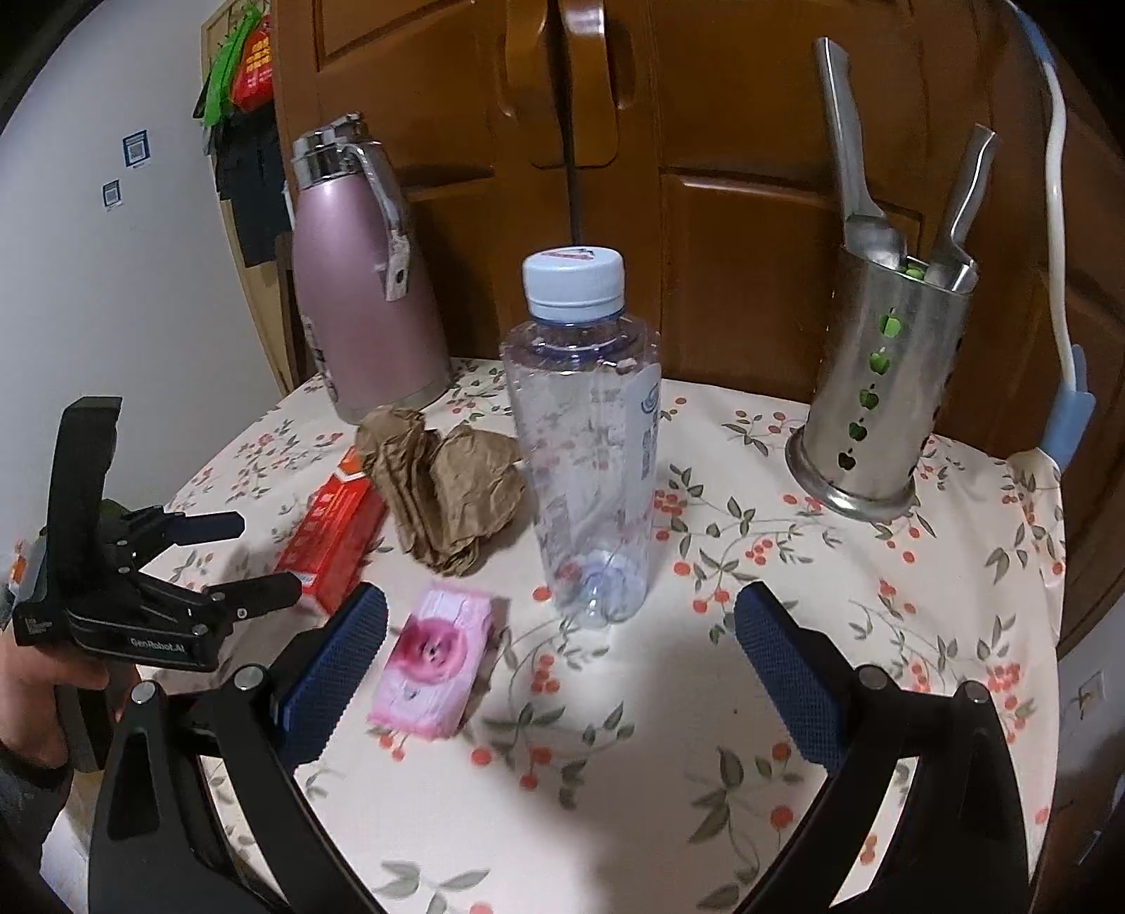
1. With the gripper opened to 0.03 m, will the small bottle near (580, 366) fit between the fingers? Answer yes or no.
no
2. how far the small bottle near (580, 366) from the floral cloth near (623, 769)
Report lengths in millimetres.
approx. 172 mm
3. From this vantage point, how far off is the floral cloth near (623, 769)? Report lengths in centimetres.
approx. 16.1 cm
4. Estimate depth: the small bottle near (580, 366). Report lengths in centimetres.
approx. 13.2 cm
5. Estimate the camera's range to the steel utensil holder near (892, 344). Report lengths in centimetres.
approx. 19.0 cm
